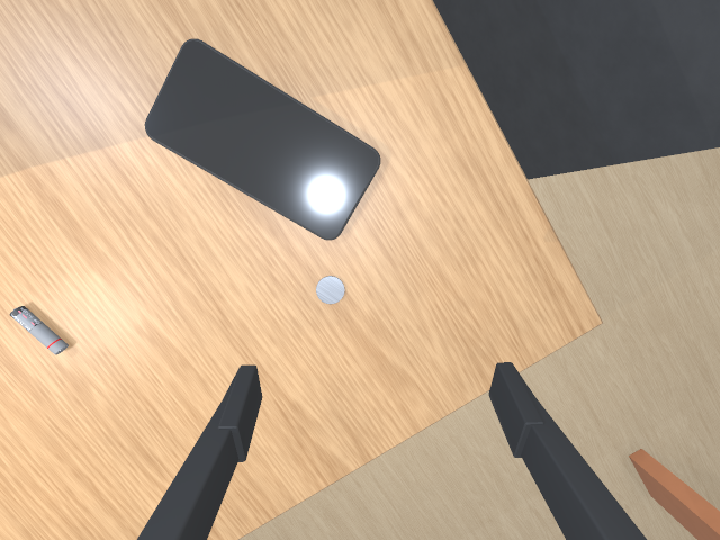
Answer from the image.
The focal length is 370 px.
How far back from the lens is the phone at pixel (x=261, y=141) (inches)? -> Around 10.4 inches
Let me know the depth of the battery at pixel (x=38, y=330). Report lengths in inches. -> Around 11.0 inches
Checking: how far is the spot at (x=474, y=178) from my camera right now (inches)? -> Around 11.2 inches
how far away is the phone at pixel (x=261, y=141) from the coin at pixel (x=330, y=289)
Report lengths in inches. -> Around 4.8 inches
